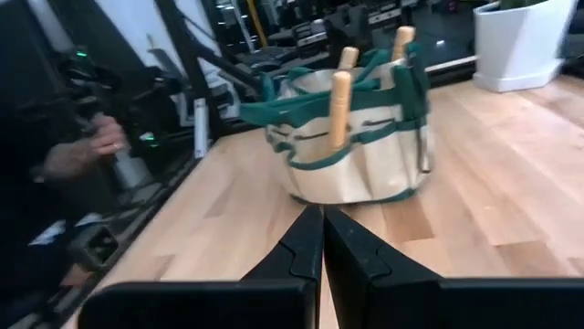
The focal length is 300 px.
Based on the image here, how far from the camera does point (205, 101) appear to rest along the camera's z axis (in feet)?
2.367

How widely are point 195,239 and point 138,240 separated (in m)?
0.107

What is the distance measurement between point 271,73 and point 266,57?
0.768ft

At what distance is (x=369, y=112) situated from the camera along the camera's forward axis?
298mm

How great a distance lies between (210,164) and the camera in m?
0.623

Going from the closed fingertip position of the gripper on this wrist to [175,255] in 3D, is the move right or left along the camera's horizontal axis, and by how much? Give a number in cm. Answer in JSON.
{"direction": "left", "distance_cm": 16.9}

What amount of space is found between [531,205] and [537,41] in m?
0.339

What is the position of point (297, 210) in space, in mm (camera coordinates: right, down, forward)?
(0, 61, 391)

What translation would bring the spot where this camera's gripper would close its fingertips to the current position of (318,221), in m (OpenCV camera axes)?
(-0.004, -0.001, -0.021)

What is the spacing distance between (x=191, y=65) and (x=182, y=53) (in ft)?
0.098

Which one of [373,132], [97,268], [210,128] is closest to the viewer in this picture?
[373,132]

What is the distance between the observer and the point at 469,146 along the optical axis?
410mm

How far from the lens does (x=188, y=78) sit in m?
0.692

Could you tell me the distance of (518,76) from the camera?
0.510 metres

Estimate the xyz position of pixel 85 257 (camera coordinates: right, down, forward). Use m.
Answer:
(-0.267, 0.116, 0.365)

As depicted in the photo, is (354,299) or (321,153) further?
(321,153)

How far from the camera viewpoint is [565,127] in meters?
0.387

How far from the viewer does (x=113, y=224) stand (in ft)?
1.358

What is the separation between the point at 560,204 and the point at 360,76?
23.5cm

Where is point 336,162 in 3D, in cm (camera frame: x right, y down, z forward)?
(4.0, -0.2, 30.5)

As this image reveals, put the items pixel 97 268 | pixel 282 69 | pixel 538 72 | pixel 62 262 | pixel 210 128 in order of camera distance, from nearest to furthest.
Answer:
pixel 97 268, pixel 62 262, pixel 538 72, pixel 210 128, pixel 282 69

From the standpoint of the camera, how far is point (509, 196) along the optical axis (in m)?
0.309

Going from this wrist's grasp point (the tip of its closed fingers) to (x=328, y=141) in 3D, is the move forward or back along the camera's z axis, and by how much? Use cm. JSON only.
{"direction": "forward", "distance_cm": 19.9}

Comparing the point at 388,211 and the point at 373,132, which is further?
the point at 388,211

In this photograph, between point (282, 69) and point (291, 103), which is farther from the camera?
point (282, 69)

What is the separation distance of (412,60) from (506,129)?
25.7 centimetres

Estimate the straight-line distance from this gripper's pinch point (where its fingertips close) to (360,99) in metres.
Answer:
0.208
